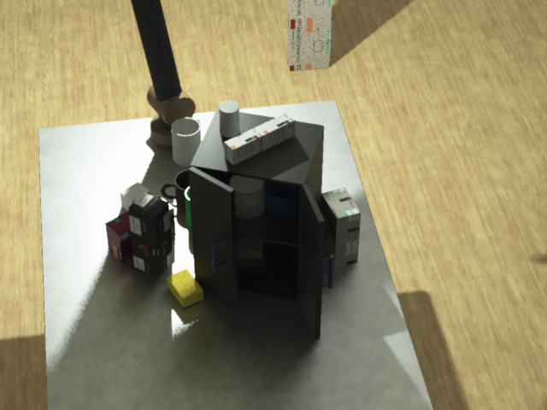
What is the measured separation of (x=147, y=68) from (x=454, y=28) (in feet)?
3.999

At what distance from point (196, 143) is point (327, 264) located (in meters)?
0.520

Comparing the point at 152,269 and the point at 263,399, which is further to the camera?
the point at 152,269

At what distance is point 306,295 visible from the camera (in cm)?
294.1

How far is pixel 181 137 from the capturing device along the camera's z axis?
10.956ft

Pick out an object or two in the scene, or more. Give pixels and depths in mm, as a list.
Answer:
- mug [185,140]: 3344 mm

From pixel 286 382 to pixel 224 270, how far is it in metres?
0.303

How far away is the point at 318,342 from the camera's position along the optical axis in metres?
2.944

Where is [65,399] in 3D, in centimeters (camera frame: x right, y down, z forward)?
(-46.9, 43.8, 281.9)

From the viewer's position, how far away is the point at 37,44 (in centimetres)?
484.8

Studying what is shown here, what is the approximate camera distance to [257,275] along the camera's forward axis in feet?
10.151

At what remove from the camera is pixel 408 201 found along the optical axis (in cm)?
419.5

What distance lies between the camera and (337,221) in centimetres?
301.1

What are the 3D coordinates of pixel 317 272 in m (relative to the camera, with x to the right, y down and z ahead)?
(0.098, 0.151, 2.791)

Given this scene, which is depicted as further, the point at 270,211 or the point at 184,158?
the point at 184,158

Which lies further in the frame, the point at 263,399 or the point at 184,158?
the point at 184,158

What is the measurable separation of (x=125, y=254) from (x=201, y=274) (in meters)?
0.223

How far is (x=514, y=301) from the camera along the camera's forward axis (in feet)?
12.670
